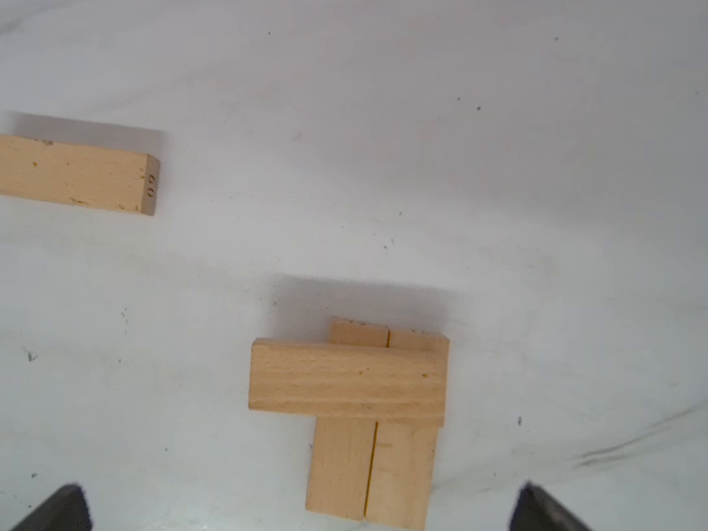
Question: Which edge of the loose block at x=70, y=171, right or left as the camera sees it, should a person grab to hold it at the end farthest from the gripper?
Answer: left

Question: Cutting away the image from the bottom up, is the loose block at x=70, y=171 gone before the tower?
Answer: no

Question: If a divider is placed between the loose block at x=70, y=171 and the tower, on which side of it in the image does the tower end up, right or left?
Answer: right

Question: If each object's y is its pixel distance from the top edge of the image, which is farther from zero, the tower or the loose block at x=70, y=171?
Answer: the tower

